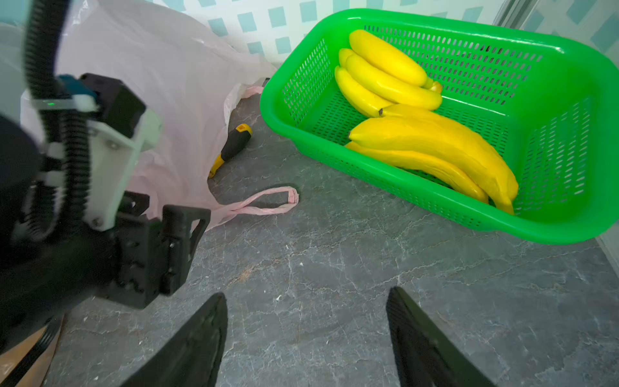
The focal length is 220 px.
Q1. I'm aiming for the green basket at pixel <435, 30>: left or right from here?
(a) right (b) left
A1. (a)

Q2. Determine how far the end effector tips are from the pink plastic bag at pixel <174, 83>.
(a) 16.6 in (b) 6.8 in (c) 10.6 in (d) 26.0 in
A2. (c)

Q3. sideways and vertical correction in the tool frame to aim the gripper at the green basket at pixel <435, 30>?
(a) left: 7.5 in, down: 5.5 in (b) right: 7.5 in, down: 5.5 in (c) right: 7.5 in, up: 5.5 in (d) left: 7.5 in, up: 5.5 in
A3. (c)

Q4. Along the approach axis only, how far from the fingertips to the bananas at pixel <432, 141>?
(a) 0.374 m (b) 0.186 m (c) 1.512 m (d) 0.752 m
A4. (b)

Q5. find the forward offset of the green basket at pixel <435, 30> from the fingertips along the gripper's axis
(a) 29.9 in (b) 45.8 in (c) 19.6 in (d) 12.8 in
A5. (d)

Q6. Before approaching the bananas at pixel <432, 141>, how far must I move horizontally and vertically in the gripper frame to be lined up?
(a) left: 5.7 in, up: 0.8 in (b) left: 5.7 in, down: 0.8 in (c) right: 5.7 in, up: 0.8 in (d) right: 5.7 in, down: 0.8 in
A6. (c)

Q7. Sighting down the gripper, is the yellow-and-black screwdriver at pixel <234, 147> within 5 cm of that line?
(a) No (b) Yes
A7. (a)

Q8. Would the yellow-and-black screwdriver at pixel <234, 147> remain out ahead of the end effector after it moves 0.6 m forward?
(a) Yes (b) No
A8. (b)

